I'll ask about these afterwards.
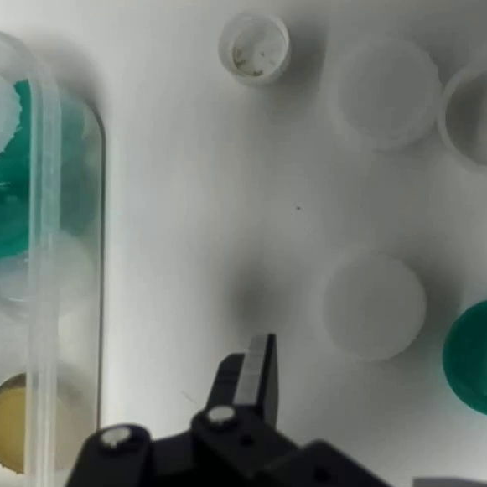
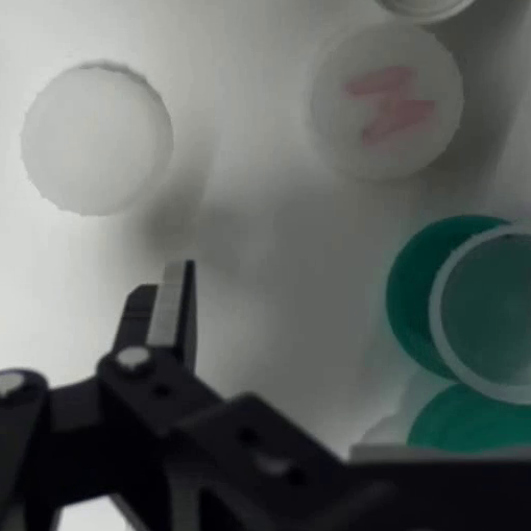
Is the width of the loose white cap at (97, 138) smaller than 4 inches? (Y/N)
Y

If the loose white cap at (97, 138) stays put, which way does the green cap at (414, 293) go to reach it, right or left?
left

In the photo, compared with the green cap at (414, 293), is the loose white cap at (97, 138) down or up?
up

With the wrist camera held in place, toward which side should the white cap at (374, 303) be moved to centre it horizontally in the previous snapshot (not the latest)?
left

